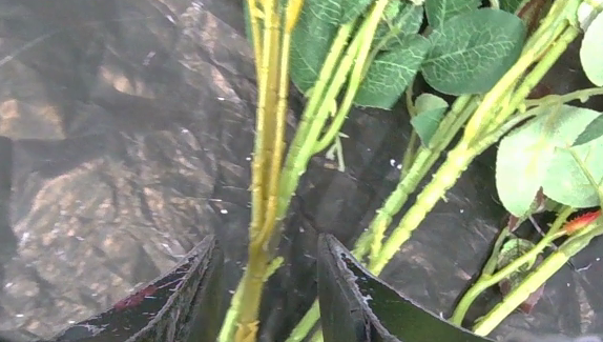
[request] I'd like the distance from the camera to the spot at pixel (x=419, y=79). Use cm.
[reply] about 18.6 centimetres
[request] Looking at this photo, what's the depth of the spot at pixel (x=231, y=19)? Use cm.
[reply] about 18.5 centimetres
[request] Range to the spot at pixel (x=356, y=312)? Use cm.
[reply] about 8.4 centimetres
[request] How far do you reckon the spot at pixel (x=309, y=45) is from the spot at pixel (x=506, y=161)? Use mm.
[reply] about 77 millimetres
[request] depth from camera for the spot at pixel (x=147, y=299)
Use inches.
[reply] about 3.5 inches
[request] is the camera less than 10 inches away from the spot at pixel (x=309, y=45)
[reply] yes
